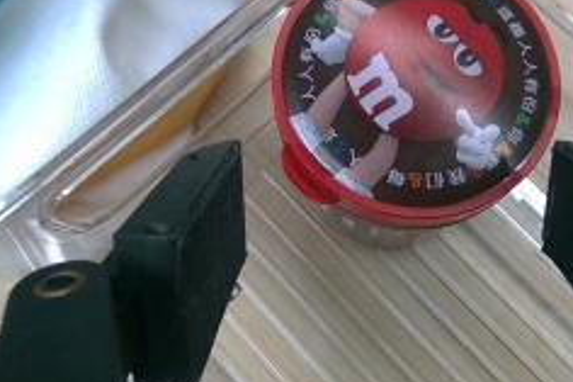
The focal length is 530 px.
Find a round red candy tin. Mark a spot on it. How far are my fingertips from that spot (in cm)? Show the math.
Where the fingertips would meet: at (393, 173), depth ≈ 11.2 cm
Round red candy tin: at (418, 66), depth ≈ 11.4 cm
Ahead = object depth - fingertip depth = 11.4 - 11.2 = 0.2 cm
Right of the fingertips ≈ 0.6 cm
Down from the fingertips ≈ -2.3 cm
Total distance = √(ahead² + right² + down²) = √(0.2² + 0.6² + (-2.3)²) = 2.4 cm
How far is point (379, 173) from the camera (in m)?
0.110
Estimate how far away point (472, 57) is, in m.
0.116
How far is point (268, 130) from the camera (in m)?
0.194
